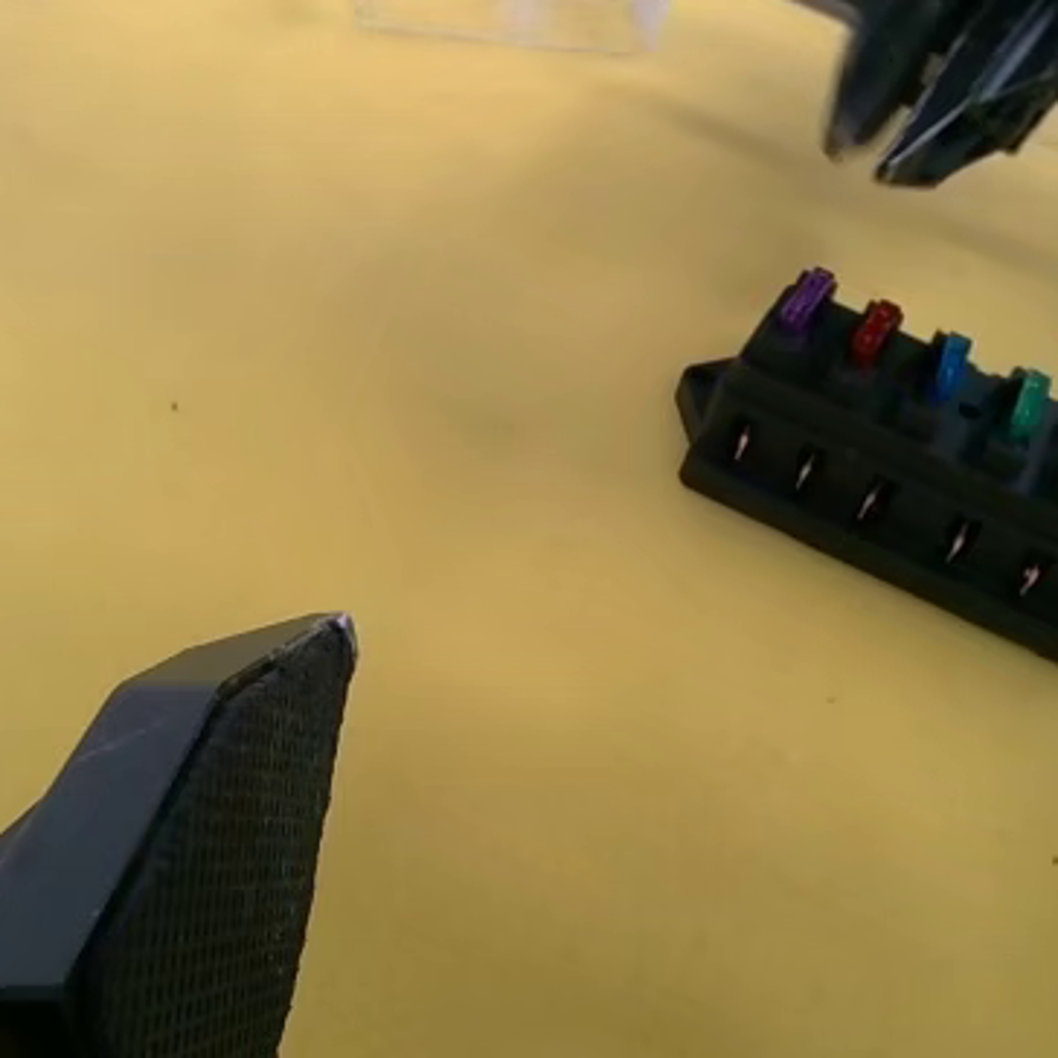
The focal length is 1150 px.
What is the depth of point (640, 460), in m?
0.251
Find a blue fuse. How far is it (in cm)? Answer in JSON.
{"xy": [954, 347], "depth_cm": 22.7}
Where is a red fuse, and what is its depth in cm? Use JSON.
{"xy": [879, 324], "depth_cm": 22.3}
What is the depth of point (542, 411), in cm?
25.5
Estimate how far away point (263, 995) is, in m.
0.079
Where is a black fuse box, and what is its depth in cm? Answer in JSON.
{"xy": [980, 492], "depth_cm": 22.1}
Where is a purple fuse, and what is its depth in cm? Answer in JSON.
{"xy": [815, 286], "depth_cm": 23.3}
